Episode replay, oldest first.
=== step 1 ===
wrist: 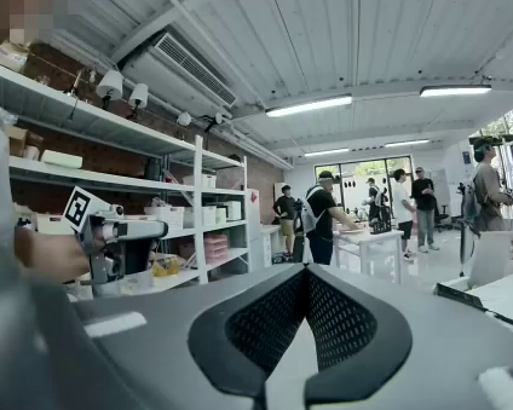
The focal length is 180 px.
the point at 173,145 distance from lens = 1.81 m
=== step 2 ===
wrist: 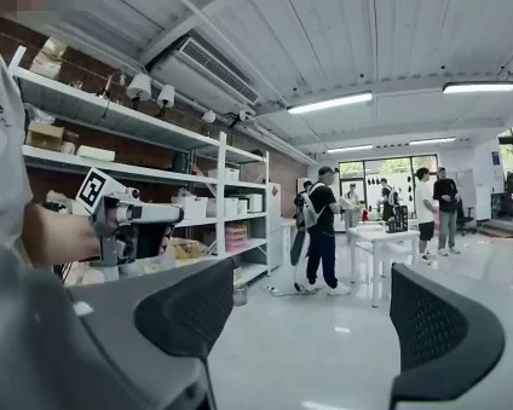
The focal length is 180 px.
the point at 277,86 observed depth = 2.39 m
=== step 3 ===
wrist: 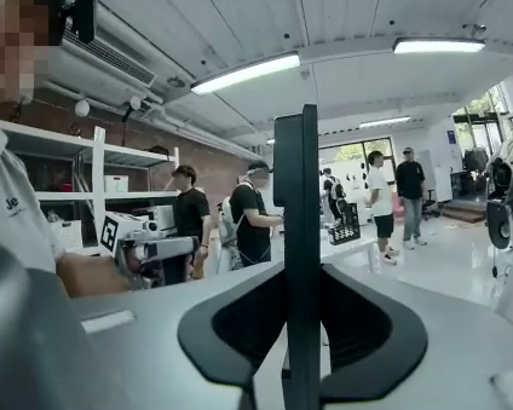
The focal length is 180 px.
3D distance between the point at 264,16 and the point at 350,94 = 2.24 m
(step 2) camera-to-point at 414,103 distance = 2.13 m
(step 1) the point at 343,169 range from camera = 5.01 m
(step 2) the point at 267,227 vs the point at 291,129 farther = the point at 291,129
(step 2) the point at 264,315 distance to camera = 1.90 m
